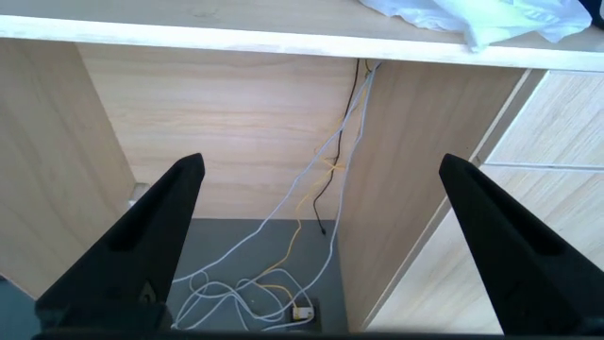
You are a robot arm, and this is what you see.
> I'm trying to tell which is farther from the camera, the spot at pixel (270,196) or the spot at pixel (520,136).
the spot at pixel (270,196)
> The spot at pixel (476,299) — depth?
around 654 millimeters
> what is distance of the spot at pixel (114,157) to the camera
around 886 millimeters
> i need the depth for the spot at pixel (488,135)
around 352 millimeters
